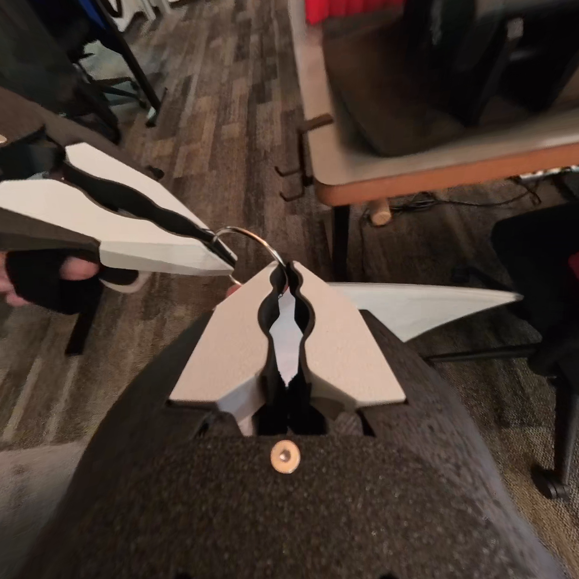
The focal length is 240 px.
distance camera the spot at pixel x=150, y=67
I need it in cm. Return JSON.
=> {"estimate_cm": 257.2}
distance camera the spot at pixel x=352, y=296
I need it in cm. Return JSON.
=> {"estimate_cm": 17.1}
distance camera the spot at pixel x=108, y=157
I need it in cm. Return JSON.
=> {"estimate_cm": 13.4}
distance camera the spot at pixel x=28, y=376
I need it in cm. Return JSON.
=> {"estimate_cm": 112.2}
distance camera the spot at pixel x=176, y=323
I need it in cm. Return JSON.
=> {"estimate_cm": 111.8}
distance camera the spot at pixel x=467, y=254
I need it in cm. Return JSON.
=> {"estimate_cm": 102.1}
